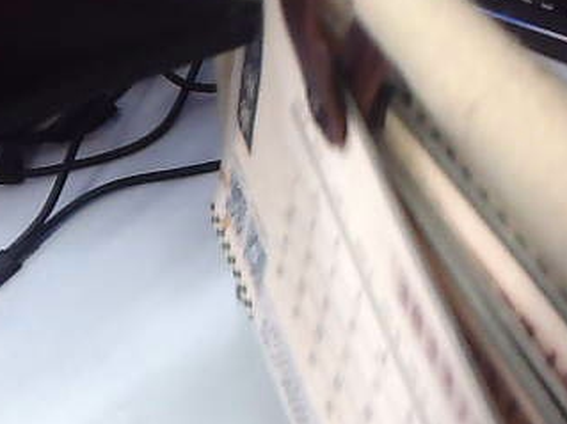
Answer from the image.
Going straight from the surface at <7, 222> to the surface at <95, 149> covers 5 centimetres.
Of the surface at <27, 213> and the surface at <77, 403>, the one with the larger depth is the surface at <27, 213>.
The surface at <7, 222> is more remote from the camera than the surface at <41, 416> by 9 centimetres.
Of the surface at <223, 2> and the surface at <127, 158>, the more remote from the camera is the surface at <127, 158>.
